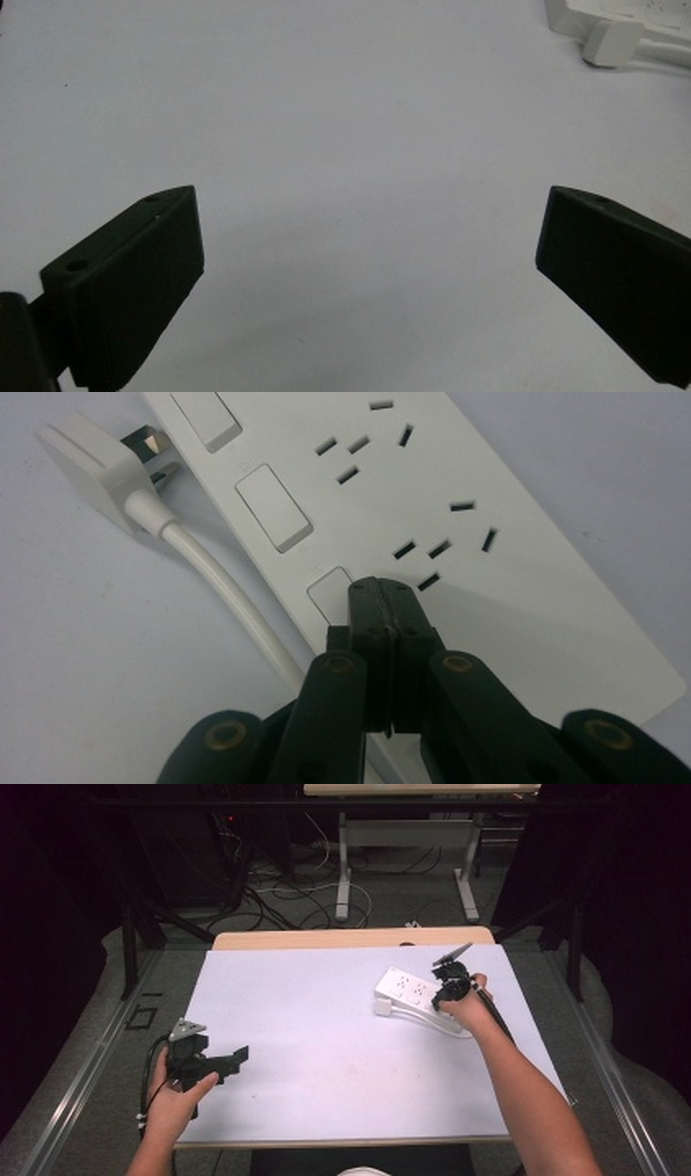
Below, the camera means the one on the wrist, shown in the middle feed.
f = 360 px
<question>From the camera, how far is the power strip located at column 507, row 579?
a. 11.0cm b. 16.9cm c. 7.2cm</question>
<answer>a</answer>
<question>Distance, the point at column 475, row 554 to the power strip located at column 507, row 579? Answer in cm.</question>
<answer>1.2cm</answer>
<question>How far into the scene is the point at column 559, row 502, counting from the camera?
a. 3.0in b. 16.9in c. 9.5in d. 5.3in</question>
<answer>d</answer>
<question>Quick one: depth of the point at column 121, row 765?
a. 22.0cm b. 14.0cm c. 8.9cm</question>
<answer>b</answer>
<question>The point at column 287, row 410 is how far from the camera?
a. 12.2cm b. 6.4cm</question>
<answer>a</answer>
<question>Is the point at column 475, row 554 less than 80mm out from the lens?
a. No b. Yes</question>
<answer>a</answer>
